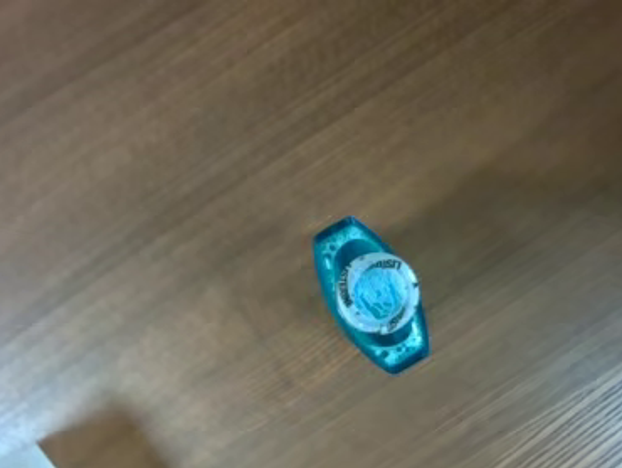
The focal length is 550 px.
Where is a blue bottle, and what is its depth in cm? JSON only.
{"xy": [367, 278], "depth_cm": 20.8}
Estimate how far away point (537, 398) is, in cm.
37.9
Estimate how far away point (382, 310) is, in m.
0.208
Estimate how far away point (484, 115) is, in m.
0.382
